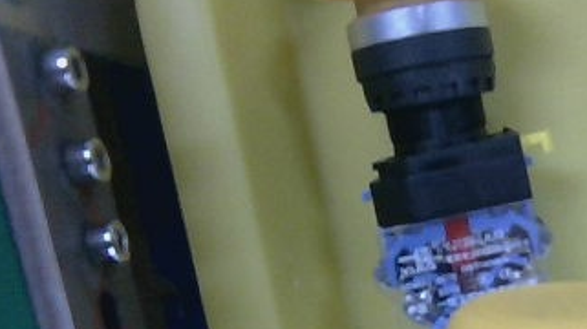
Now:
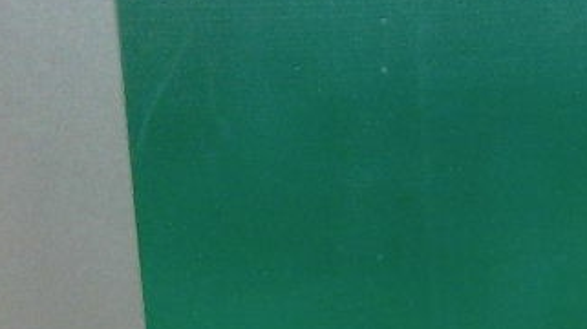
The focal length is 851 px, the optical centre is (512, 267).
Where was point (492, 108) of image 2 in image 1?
out of view
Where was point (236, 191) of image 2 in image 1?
out of view
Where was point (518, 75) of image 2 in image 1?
out of view
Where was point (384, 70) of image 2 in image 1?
out of view
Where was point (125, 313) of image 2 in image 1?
out of view
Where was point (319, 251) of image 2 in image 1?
out of view
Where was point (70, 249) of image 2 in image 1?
out of view
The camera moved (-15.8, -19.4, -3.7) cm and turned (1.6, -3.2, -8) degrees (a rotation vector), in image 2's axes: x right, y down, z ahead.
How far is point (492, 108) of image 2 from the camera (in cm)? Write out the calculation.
Match in image 1: out of view, so can't triangulate
Estimated depth: about 15.6 cm
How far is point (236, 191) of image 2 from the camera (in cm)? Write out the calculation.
Match in image 1: out of view, so can't triangulate
Estimated depth: about 15.7 cm
